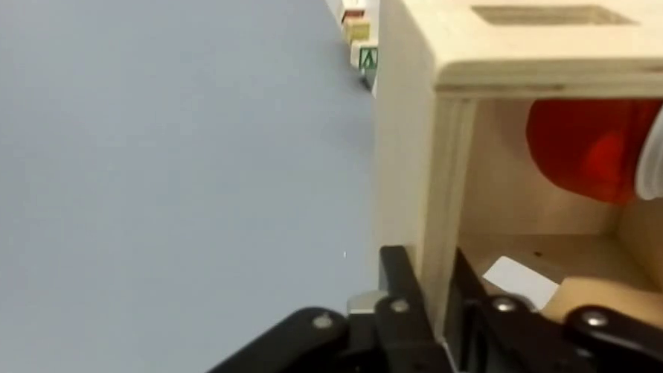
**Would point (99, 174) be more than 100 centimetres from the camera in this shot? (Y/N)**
N

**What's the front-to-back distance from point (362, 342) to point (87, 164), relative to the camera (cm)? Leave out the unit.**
52.2

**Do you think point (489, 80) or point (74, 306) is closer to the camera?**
point (489, 80)

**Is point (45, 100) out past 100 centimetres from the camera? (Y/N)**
N

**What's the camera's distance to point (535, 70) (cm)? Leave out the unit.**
10.8

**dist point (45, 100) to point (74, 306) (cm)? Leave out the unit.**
31.2

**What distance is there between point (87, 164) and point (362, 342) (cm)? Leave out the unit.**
60.3

